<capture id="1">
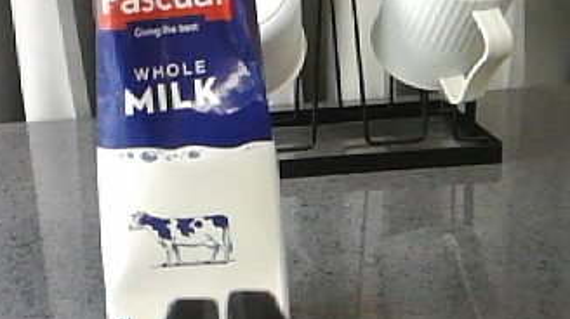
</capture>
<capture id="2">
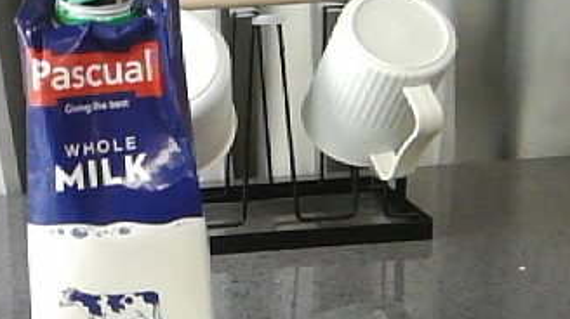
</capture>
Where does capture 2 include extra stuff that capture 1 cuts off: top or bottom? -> top
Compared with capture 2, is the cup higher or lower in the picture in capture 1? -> higher
